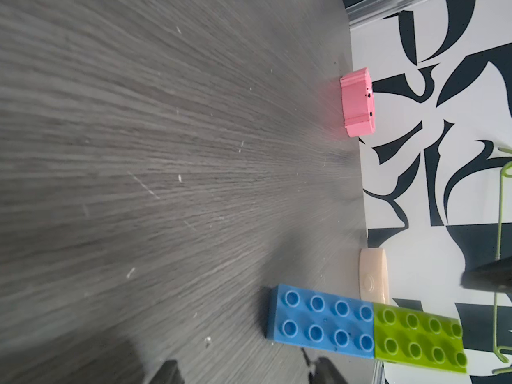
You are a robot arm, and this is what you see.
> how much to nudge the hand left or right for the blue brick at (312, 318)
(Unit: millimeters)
Right by 40 millimetres.
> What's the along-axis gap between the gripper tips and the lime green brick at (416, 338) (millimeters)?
Around 50 millimetres.
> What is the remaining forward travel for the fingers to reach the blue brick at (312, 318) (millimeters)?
Around 52 millimetres.
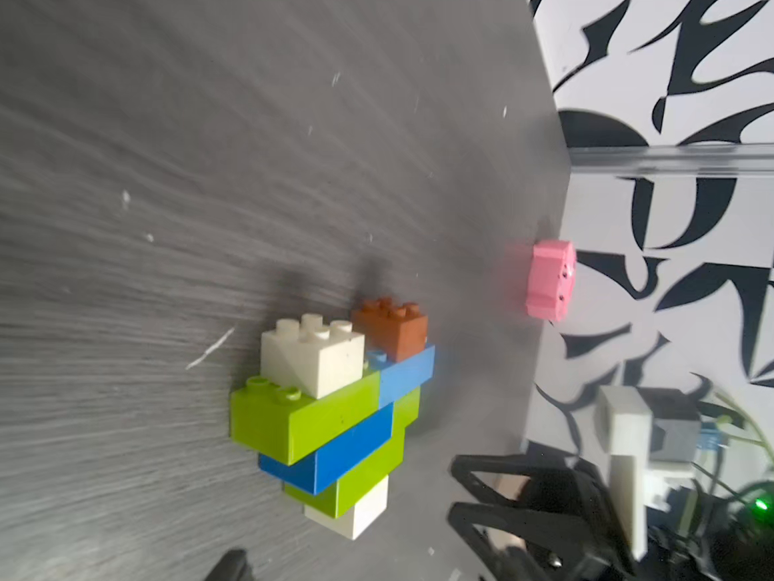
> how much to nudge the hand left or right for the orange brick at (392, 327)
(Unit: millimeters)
Right by 13 millimetres.
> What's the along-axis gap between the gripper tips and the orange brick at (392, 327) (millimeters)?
Around 133 millimetres.
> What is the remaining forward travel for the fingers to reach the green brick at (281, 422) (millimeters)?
Around 66 millimetres.
